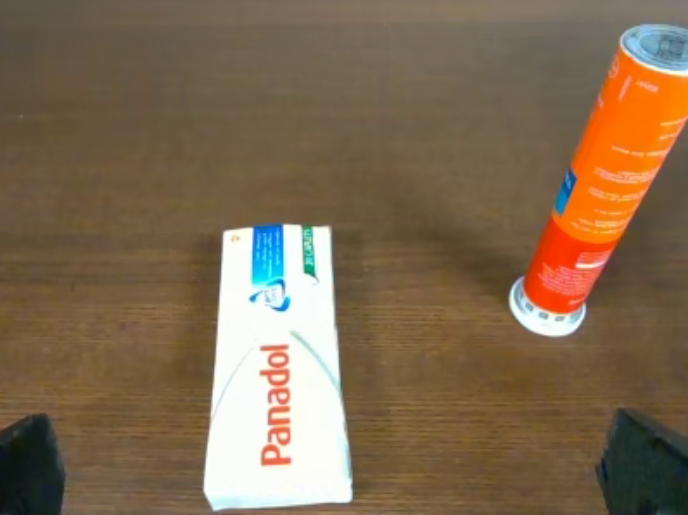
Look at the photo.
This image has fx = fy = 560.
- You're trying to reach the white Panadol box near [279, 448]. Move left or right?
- left
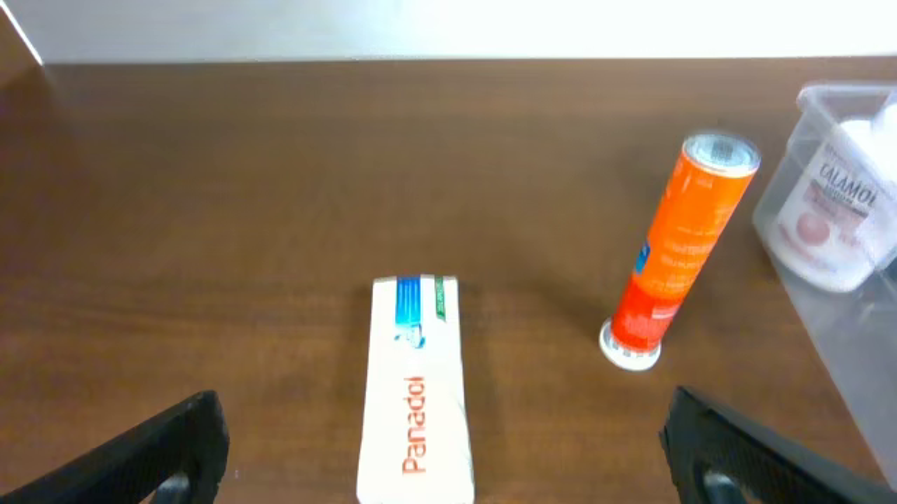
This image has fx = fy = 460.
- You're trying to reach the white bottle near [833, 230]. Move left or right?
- right
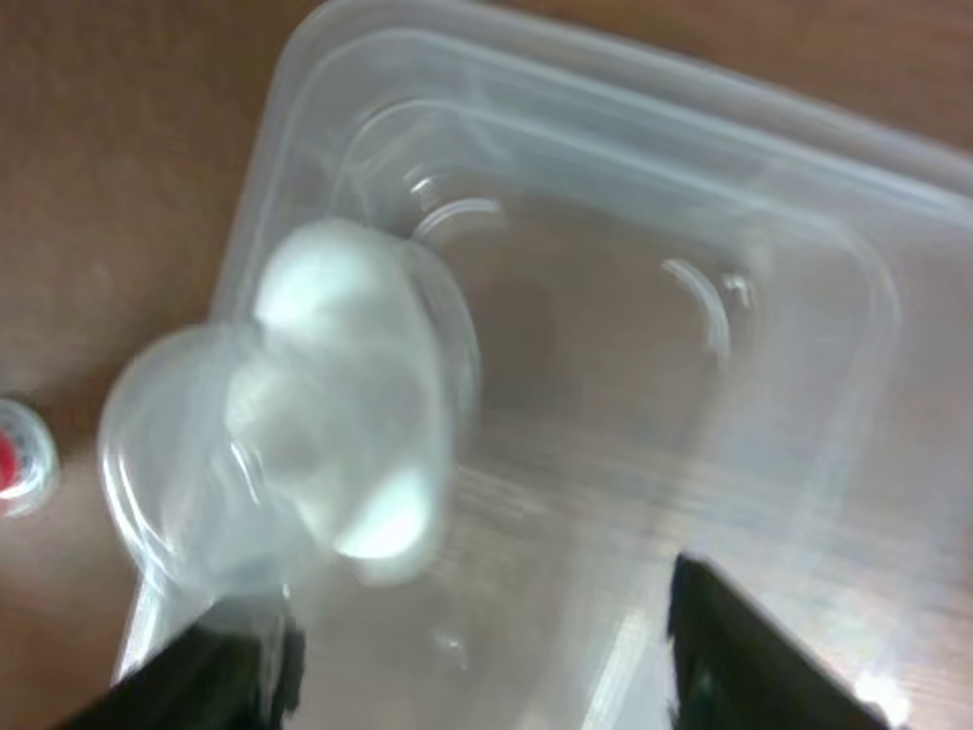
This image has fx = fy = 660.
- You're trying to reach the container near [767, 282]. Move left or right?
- right
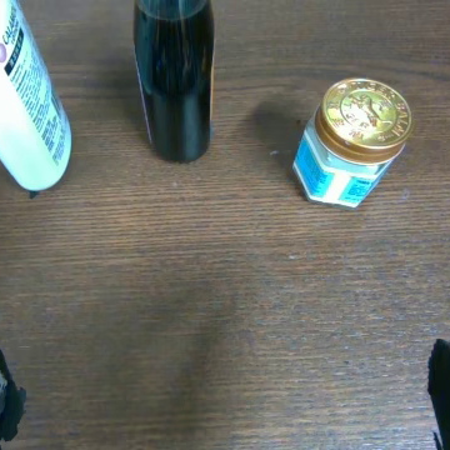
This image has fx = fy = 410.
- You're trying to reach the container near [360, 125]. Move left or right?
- right
